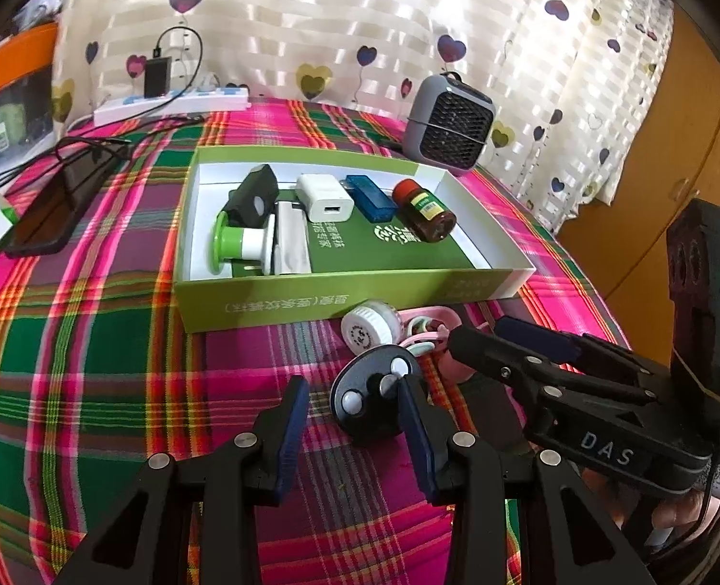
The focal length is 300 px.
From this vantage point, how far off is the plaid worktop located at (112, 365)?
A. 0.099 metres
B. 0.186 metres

A.

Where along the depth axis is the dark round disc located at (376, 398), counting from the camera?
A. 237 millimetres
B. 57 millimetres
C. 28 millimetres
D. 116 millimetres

D.

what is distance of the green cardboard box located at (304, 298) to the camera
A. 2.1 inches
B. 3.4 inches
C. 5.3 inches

C.

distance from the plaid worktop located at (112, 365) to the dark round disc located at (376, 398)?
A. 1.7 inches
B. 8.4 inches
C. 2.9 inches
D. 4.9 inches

D.

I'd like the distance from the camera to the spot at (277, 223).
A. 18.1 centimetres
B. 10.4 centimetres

A.

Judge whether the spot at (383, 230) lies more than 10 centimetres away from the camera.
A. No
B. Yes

B.

